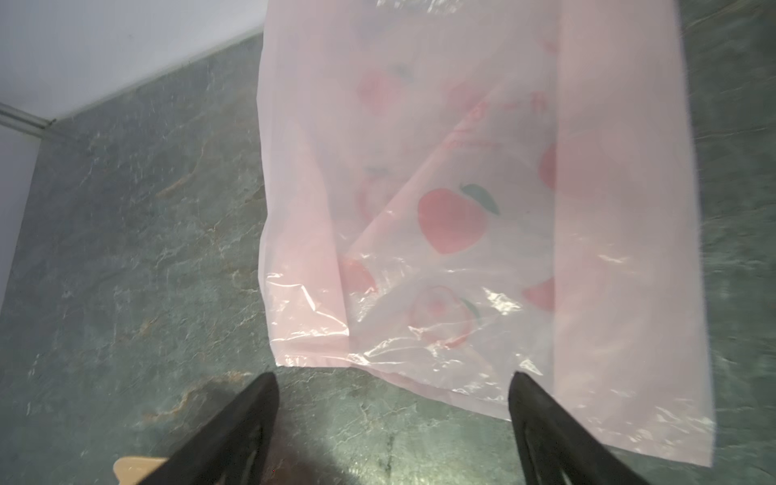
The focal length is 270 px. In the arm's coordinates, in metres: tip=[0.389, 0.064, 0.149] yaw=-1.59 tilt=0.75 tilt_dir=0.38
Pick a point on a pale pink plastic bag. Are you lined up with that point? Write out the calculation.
Pale pink plastic bag: at (461, 189)
Where the gripper would land, going straight down: (448, 341)
Offset right in the picture ≈ 0.017 m
Offset up in the picture ≈ 0.119 m
Picture right, in the arm's axes = (cos(yaw), sin(yaw)) = (cos(-1.59), sin(-1.59)) = (-0.019, -1.000)
Picture up, in the arm's axes = (-sin(yaw), cos(yaw)) = (1.000, -0.019)
Move = offset right * picture right + offset up * picture up = 0.017 * (-0.019, -1.000) + 0.119 * (1.000, -0.019) = (0.119, -0.019) m
New position = tip + move = (0.389, 0.064) + (0.119, -0.019) = (0.508, 0.045) m
Distance to move = sqrt(0.119^2 + (-0.019)^2) = 0.121 m
Lined up (within 0.02 m)? 0.121 >= 0.02, so no
